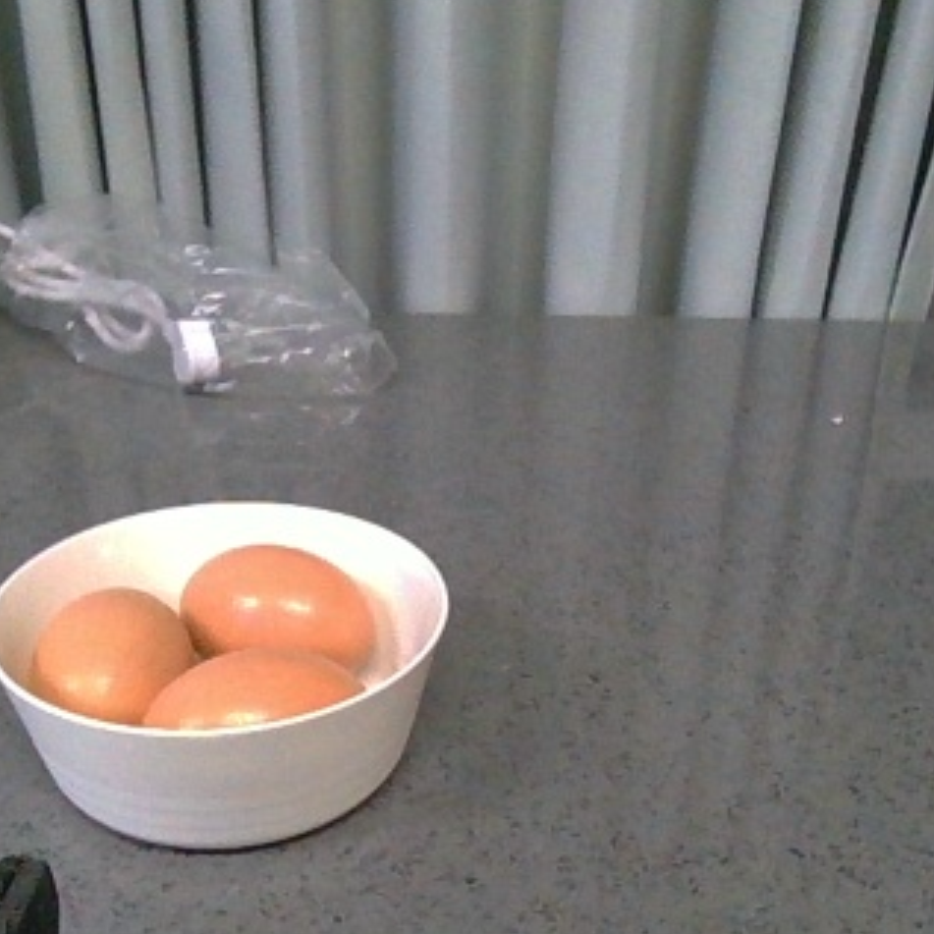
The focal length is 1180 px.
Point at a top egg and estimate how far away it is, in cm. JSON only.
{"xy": [254, 596], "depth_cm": 32.7}
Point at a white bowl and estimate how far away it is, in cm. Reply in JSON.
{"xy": [234, 788], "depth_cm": 27.0}
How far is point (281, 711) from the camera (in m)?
0.273
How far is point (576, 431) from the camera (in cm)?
55.2
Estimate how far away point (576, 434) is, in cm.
54.8
